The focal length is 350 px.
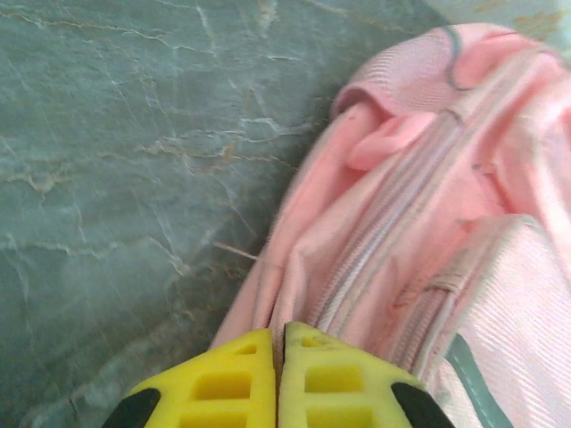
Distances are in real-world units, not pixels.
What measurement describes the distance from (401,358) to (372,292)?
0.069ft

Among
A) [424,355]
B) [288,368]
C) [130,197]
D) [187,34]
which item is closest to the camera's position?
[288,368]

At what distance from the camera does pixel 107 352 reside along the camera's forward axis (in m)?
0.113

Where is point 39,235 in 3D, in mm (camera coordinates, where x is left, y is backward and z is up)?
(74, -106, -6)

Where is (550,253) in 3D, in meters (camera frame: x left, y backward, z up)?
(-0.107, -0.139, -0.016)

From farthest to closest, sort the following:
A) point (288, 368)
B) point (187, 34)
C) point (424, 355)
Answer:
point (187, 34)
point (424, 355)
point (288, 368)

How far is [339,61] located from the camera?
207 mm

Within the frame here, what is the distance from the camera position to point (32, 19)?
113mm

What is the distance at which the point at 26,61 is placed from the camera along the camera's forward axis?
11.0cm

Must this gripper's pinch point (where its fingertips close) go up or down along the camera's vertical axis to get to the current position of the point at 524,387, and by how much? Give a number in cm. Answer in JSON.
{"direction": "down", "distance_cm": 2.3}

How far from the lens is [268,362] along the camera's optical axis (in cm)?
7.1

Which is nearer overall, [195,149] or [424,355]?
[424,355]

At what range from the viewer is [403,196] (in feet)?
0.421

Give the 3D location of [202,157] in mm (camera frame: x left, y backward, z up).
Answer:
(32, -144, 24)

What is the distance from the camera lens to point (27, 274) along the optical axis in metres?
0.103

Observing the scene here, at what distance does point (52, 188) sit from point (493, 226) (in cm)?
15.6

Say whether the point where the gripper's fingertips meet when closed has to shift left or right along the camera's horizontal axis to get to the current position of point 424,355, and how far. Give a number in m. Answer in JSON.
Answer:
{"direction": "right", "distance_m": 0.040}

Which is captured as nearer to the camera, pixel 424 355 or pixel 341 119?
pixel 424 355

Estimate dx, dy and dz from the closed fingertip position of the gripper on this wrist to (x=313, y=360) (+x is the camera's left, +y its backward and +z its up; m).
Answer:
(-0.005, 0.022, 0.005)

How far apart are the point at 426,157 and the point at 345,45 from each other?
10.9 cm

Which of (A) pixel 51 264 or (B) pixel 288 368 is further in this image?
(A) pixel 51 264

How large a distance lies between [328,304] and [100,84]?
109mm

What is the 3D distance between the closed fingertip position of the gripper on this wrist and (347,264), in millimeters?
34

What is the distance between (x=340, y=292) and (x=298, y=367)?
0.144 feet

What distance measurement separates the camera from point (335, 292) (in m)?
0.110

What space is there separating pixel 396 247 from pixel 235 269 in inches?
2.56

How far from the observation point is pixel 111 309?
0.380 feet
